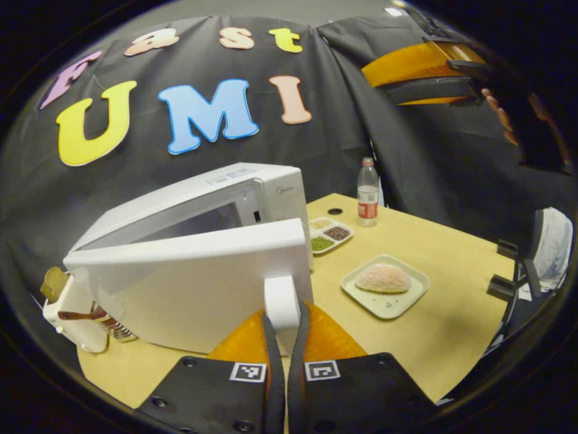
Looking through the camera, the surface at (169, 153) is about 0.56 m away.
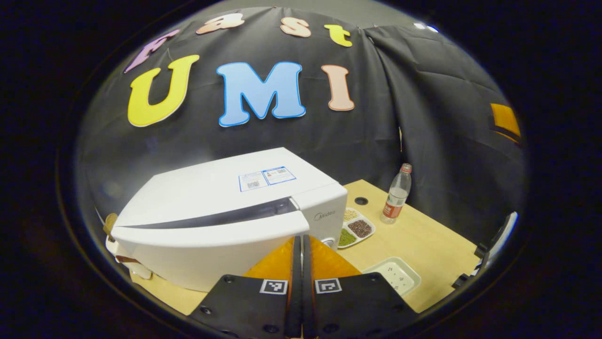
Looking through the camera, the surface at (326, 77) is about 0.56 m away.
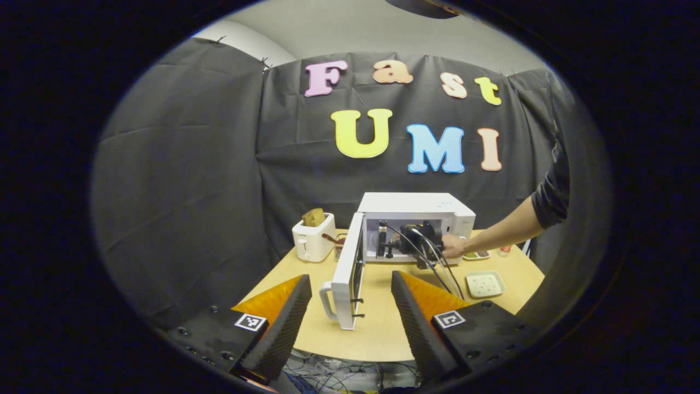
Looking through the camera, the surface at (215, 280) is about 0.63 m away.
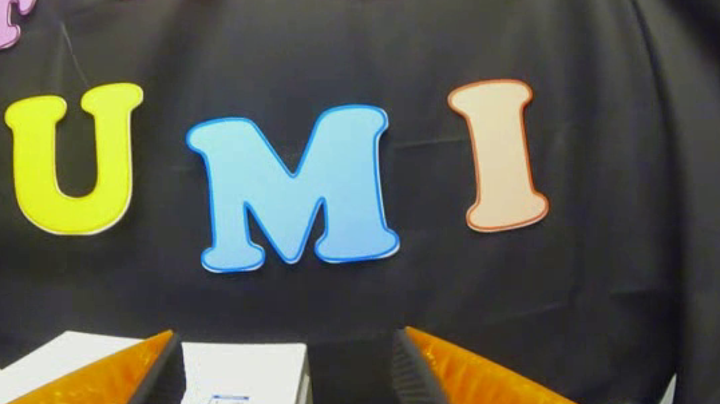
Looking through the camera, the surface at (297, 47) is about 0.68 m away.
